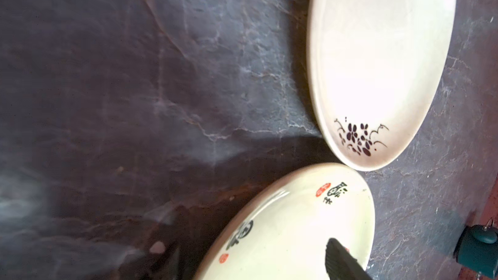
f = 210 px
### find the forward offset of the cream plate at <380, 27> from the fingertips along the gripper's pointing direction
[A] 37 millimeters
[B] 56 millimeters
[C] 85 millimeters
[C]

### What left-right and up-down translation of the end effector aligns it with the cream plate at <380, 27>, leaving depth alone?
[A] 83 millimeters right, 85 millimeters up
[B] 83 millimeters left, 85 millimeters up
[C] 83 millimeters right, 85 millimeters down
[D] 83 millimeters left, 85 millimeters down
[A]

